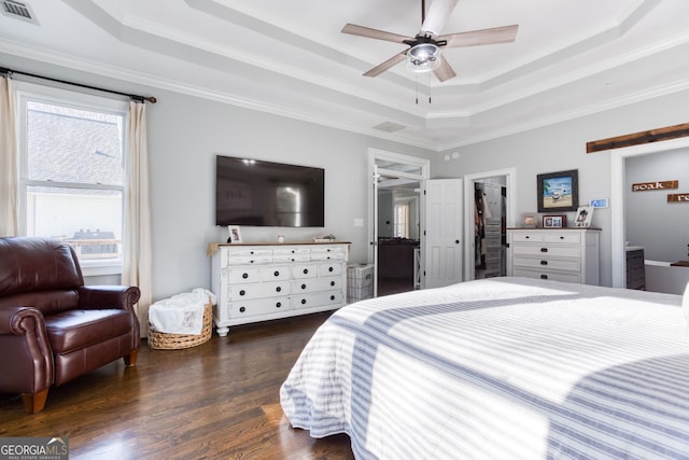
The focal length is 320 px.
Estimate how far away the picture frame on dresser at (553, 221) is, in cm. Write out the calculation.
Edge pixels: (542, 221), (567, 221)
Real span ≈ 32.8 cm
Span in the image = 567 - 542 = 25 px
Distance from the camera = focal length · real span / span in the image = 320 · 32.8 / 25 = 419.8 cm
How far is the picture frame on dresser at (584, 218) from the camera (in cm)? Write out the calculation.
Edge pixels: (584, 206), (584, 228)
Real span ≈ 27.0 cm
Span in the image = 228 - 206 = 22 px
Distance from the camera = focal length · real span / span in the image = 320 · 27.0 / 22 = 392.7 cm
